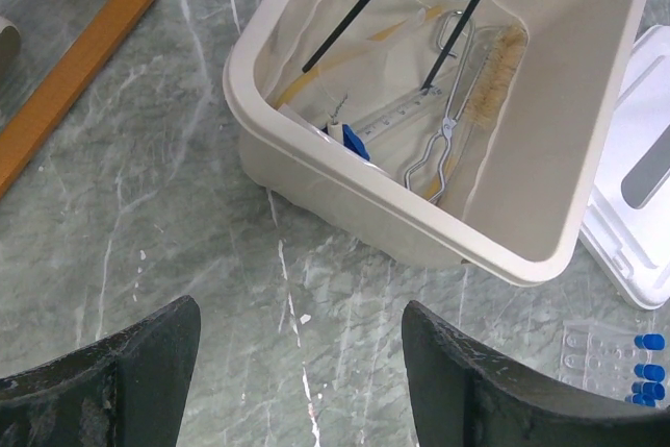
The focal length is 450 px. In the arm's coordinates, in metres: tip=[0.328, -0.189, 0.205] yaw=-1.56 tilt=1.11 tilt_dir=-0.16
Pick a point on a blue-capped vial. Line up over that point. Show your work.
Blue-capped vial: pixel (651, 372)
Going straight down, the gripper lands at: (224, 323)
Gap right in the image ≈ 0.312 m
Gap up in the image ≈ -0.033 m
Image right, in the arm's axes = (cos(yaw), sin(yaw)) = (cos(-1.56), sin(-1.56)) = (0.011, -1.000)
Image up, in the arm's axes = (-sin(yaw), cos(yaw)) = (1.000, 0.011)
Move = gap right × image right + gap up × image up = 0.312 × (0.011, -1.000) + (-0.033) × (1.000, 0.011) = (-0.030, -0.312) m
Goal = tip + move = (0.328, -0.189) + (-0.030, -0.312) = (0.298, -0.501) m
Distance to move = √((-0.030)² + (-0.312)²) = 0.313 m
Lined up to begin with (within 0.02 m)? 0.313 ≥ 0.02, so no
